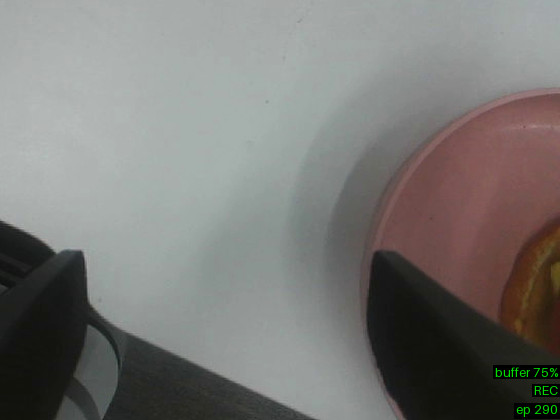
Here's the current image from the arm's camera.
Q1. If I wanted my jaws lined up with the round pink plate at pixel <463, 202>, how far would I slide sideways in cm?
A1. Right by 12.7 cm

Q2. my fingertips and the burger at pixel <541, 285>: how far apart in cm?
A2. Approx. 20.0 cm

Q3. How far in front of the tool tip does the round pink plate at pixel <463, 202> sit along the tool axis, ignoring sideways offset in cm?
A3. Approx. 14.4 cm

